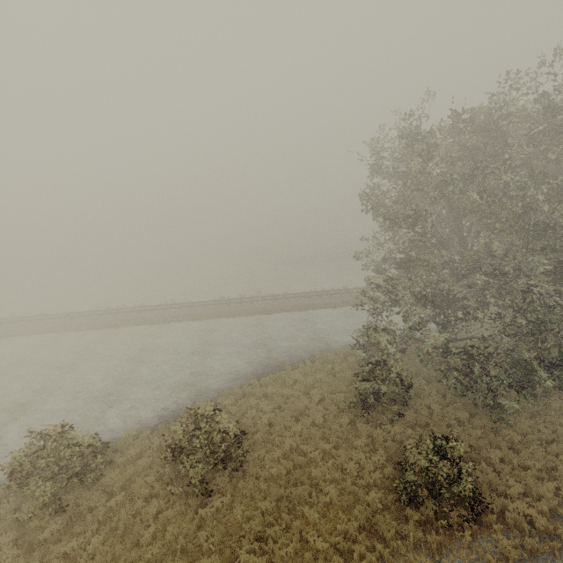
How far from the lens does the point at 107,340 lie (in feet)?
88.7

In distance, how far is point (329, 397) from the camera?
16.2m

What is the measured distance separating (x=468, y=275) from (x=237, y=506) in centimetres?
1513

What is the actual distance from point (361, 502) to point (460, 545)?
306cm

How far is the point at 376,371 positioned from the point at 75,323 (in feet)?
101

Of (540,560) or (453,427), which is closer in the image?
(540,560)

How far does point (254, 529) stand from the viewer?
9484 millimetres

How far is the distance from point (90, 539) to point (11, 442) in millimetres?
9075

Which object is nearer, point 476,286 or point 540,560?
point 540,560

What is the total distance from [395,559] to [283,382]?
981 centimetres

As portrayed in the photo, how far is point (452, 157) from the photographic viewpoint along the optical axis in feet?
41.0

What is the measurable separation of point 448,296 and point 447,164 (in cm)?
719

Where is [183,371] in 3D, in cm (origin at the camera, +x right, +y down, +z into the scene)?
(-716, 658, 2055)

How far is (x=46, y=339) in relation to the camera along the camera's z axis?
1109 inches

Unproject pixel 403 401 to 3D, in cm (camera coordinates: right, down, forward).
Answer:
(637, 628, 1473)

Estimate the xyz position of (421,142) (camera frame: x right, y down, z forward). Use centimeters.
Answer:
(639, -635, 1283)

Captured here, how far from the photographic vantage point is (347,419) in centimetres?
1404

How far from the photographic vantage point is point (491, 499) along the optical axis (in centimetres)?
1027

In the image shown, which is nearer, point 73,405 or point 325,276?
point 73,405

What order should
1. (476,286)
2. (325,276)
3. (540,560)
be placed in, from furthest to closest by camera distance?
1. (325,276)
2. (476,286)
3. (540,560)

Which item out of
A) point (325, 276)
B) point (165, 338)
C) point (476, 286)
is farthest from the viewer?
point (325, 276)

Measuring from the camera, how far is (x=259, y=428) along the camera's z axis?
13492mm
